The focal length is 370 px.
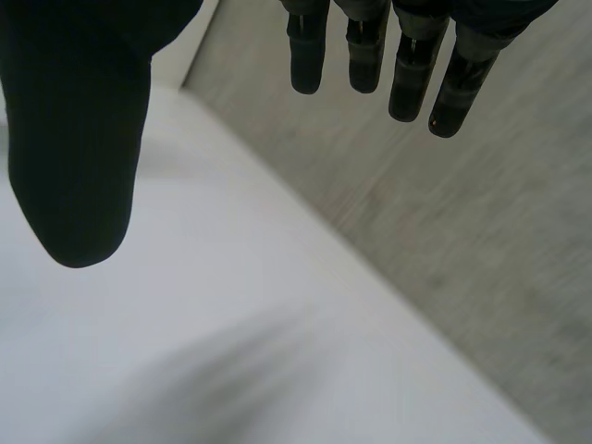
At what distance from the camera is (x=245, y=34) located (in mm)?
843

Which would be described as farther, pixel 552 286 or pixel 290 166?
pixel 290 166

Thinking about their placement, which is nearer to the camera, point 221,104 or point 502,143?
point 502,143

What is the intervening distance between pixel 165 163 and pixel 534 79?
59.3 cm

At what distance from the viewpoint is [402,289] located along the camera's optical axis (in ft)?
2.248

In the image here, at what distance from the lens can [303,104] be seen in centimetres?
77.2

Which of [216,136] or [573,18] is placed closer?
[573,18]

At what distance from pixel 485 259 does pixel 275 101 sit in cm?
53.1

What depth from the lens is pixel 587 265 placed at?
0.530 m

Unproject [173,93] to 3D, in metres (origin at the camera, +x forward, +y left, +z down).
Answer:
(0.892, 0.293, -0.307)

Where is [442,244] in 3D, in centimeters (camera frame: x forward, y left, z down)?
(64.1, -26.4, 4.5)

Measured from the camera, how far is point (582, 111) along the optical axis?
0.520m

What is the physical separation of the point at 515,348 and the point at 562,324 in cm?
8.0

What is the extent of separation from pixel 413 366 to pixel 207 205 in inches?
16.11

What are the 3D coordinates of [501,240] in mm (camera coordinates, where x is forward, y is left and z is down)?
(589, -340, 34)

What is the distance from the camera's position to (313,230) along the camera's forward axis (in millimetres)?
713

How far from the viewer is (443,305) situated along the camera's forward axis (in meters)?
0.648

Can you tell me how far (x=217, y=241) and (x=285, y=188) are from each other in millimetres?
294

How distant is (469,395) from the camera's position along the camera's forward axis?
0.569 meters

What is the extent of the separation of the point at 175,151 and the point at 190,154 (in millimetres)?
35

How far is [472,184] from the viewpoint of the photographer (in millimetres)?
607
